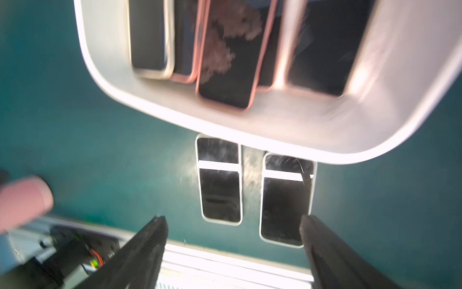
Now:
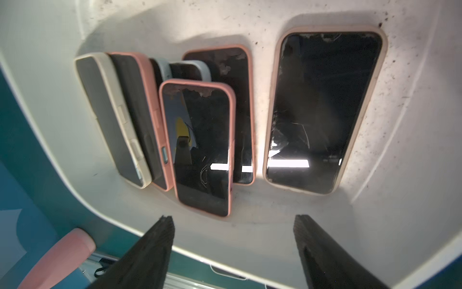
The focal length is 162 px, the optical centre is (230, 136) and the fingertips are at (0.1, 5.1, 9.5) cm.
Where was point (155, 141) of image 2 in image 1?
[193, 18]
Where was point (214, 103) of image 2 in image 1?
out of view
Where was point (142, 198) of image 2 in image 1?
[156, 91]
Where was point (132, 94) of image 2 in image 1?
out of view
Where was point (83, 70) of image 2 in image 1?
out of view
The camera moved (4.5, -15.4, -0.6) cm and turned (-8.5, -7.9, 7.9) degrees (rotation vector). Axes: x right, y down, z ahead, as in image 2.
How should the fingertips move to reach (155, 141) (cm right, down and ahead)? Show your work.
In image 1: (193, 18)
Lens distortion: small
With the camera's turn undone = (193, 18) rotated by (8.5, 7.9, -7.9) degrees = (194, -13)
Shift in y = -13 - 141 = -154 px
Pixels from centre = -13 - 136 = -149 px
Depth = (focal length · move down - pixels from centre · move ahead) / shift = (162 · (-15.4) - (-149) · (-0.6)) / (-154) = (-2494.8 - 89.4) / (-154) = -2584.2 / (-154) = 16.8 cm
Right of the camera = (x - centre x) · depth / focal length = (155 - 230) · 16.8 / 162 = -7.8 cm
Down from the camera = (y - centre y) · depth / focal length = (141 - 136) · 16.8 / 162 = 0.5 cm
From the fingertips = (right, down, depth) - fingertips = (-7.8, 0.5, 16.8) - (0.1, 5.1, 9.5) = (-7.9, -4.6, 7.3) cm
If I closed now, would that point be between the fingertips? no
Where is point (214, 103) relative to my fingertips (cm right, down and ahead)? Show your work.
In image 1: out of view, so can't triangulate
Depth by eye ≈ 14.4 cm
Right of the camera ≈ -1.4 cm
Down from the camera ≈ -2.7 cm
From the fingertips = (right, down, depth) - fingertips = (-1.4, -2.7, 14.4) - (0.1, 5.1, 9.5) = (-1.5, -7.8, 4.9) cm
If I closed now, would that point be between the fingertips? no
